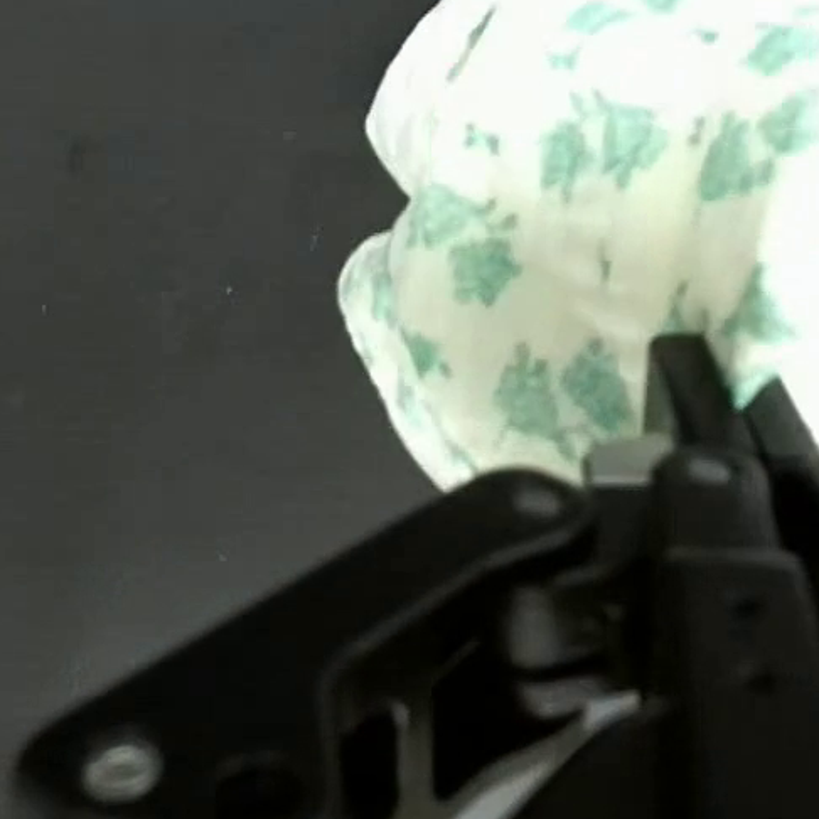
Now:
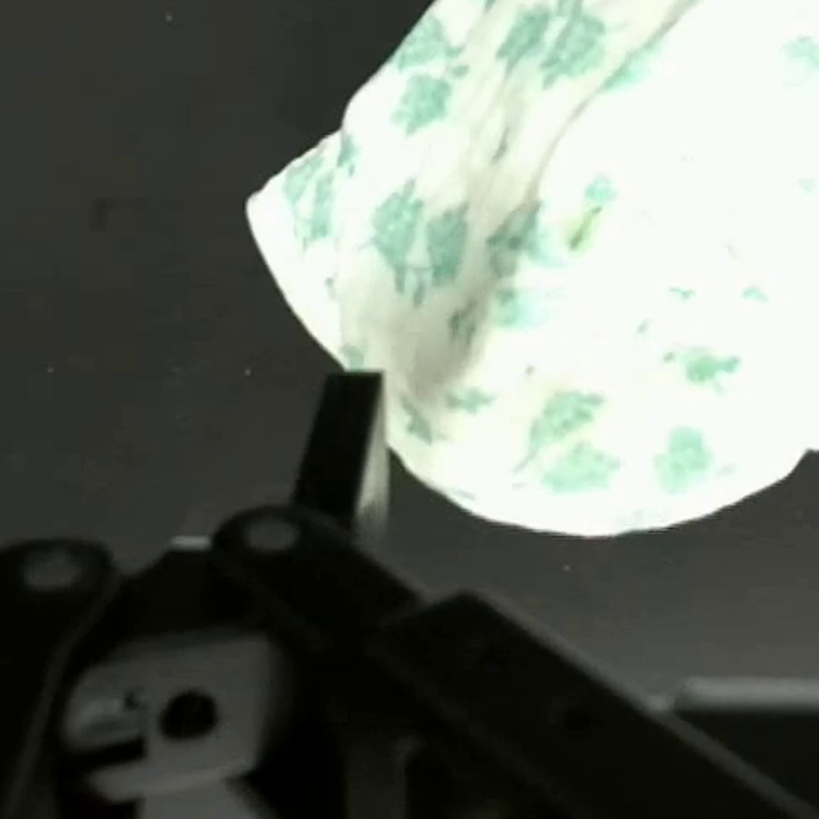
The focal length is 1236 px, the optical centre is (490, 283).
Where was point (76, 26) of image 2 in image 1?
out of view
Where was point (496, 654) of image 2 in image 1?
on the gripper
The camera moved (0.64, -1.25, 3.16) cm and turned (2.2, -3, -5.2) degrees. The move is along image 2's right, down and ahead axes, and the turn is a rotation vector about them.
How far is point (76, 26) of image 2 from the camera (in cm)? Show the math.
Match in image 1: out of view, so can't triangulate
Estimated depth ~ 29.5 cm
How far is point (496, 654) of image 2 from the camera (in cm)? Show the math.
Match in image 1: it moves with the camera, so can't triangulate
Estimated depth ~ 9.1 cm
